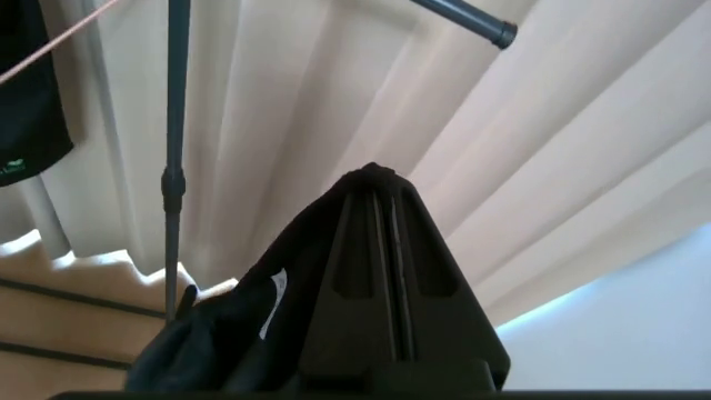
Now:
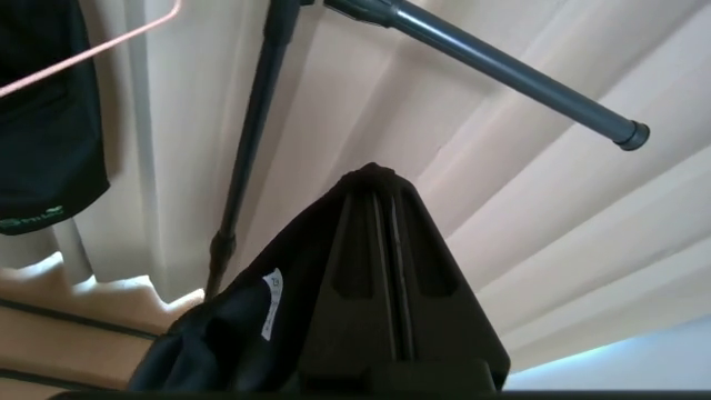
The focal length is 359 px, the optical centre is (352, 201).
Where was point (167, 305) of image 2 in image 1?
[146, 277]
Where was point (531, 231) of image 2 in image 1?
[478, 177]
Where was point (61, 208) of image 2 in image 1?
[22, 162]
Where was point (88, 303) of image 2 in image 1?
[69, 278]
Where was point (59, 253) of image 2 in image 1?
[36, 231]
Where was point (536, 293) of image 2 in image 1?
[494, 245]
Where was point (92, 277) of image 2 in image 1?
[70, 252]
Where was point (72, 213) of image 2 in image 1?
[36, 171]
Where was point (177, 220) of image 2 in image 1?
[145, 185]
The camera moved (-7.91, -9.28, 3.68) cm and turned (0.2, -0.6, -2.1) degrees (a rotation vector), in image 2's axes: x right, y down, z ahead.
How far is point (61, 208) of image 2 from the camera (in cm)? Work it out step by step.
Same point in image 1: (22, 162)
Lens distortion: small
Without the rotation = (22, 162) rotated by (-0.2, 0.6, 2.1) degrees = (31, 152)
Disparity in y = 152 − 208 = -56 px
Pixels from centre = 152 − 201 = -49 px
Depth = (focal length × move down − pixels from centre × move ahead) / disparity = (359 × (-9.28) − (-49) × 3.68) / (-56) = (-3331.52 − (-180.32)) / (-56) = -3151.2 / (-56) = 56.3 cm
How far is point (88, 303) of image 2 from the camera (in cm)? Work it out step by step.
Same point in image 1: (69, 278)
Lens distortion: small
Without the rotation = (69, 278) rotated by (-0.2, 0.6, 2.1) degrees = (72, 268)
Disparity in y = 268 − 303 = -35 px
Pixels from centre = 268 − 201 = 67 px
Depth = (focal length × move down − pixels from centre × move ahead) / disparity = (359 × (-9.28) − 67 × 3.68) / (-35) = (-3331.52 − 246.56) / (-35) = -3578.08 / (-35) = 102.2 cm
